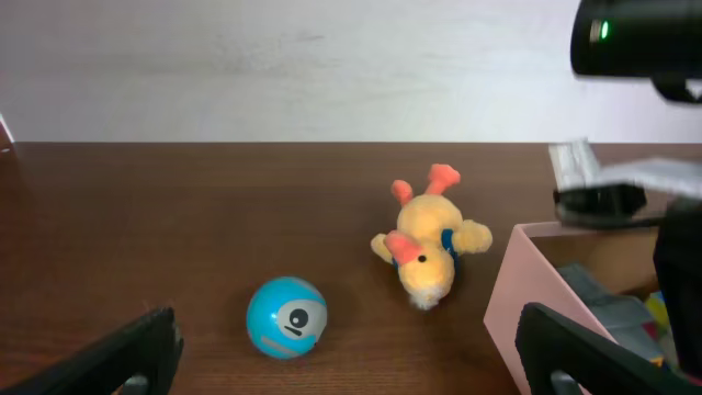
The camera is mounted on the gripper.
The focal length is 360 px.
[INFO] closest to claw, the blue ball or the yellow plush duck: blue ball
